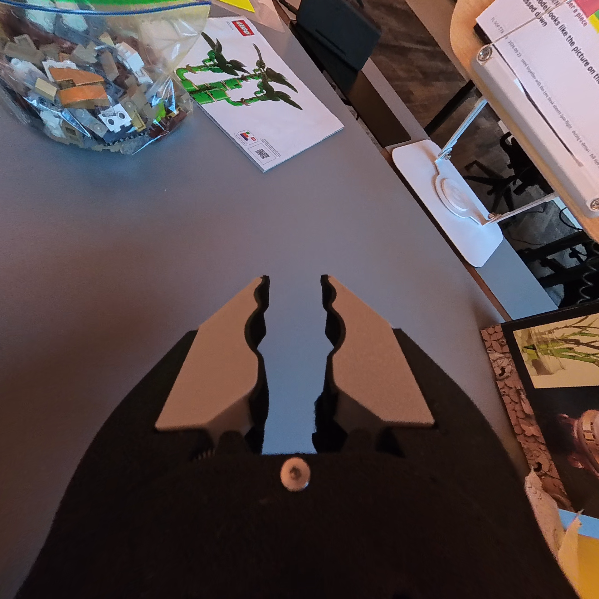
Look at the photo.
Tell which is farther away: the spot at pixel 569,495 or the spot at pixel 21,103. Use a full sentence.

Of the spot at pixel 569,495 and the spot at pixel 21,103, the more distant from the viewpoint is the spot at pixel 569,495.

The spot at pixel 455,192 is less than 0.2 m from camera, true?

no

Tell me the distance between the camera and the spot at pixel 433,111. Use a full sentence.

Measured from the camera, the spot at pixel 433,111 is 2.421 m away.

